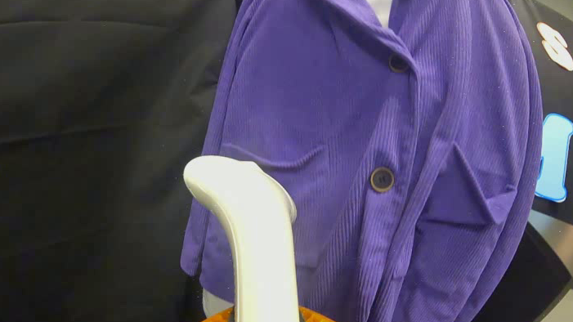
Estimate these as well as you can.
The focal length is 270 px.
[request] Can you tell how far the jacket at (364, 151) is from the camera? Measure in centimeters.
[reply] 22.5 cm.
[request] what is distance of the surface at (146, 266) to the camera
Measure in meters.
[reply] The camera is 0.786 m from the surface at (146, 266).
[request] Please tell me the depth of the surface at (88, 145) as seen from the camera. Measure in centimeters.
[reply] Maybe 59.2 cm.
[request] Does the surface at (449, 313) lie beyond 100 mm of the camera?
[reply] Yes.
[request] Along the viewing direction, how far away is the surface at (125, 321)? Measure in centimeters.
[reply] Its depth is about 72.0 cm.
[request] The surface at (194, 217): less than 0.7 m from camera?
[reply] Yes.
